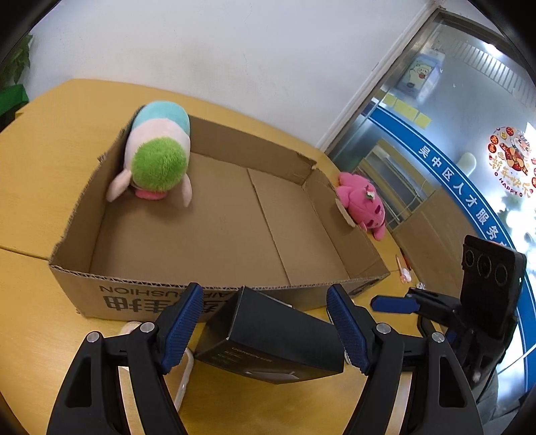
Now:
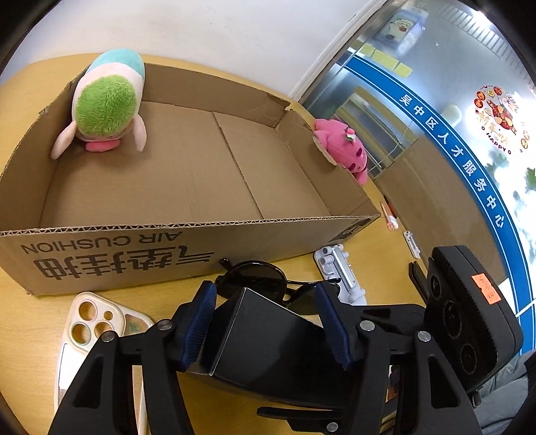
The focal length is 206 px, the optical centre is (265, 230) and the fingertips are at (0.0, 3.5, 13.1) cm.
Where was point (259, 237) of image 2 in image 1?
[284, 295]
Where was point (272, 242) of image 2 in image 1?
[295, 299]
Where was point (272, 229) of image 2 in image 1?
[295, 291]
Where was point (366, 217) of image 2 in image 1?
[375, 278]
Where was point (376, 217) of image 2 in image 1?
[384, 276]
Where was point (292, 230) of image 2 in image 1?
[310, 291]
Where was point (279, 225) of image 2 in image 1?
[301, 288]
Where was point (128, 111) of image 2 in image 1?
[180, 174]
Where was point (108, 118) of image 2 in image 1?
[163, 179]
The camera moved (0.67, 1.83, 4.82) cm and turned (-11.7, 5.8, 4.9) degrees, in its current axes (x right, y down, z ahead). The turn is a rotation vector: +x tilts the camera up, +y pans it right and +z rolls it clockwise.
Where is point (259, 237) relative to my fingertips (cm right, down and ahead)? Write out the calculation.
Same point in image 1: (284, 295)
Lens distortion: too large to triangulate
Depth ≈ 15.8 cm
Right of the camera = (x − centre x) × depth / focal length = (259 − 265) × 15.8 / 206 = -0.5 cm
Down from the camera = (y − centre y) × depth / focal length = (237 − 230) × 15.8 / 206 = 0.5 cm
Offset = (right, down, depth) − fingertips = (-0.5, 0.5, 15.8) − (0.0, 3.5, 13.1) = (-0.5, -3.0, 2.7) cm
If I closed now, would that point be between the fingertips? no
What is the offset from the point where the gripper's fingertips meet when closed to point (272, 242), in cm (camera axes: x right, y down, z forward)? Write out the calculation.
Same point in image 1: (295, 299)
Lens distortion: too large to triangulate
Depth ≈ 17.8 cm
Right of the camera = (x − centre x) × depth / focal length = (272 − 265) × 17.8 / 206 = 0.6 cm
Down from the camera = (y − centre y) × depth / focal length = (242 − 230) × 17.8 / 206 = 1.0 cm
Offset = (right, down, depth) − fingertips = (0.6, 1.0, 17.8) − (0.0, 3.5, 13.1) = (0.6, -2.5, 4.7) cm
If I closed now, would that point be between the fingertips? no
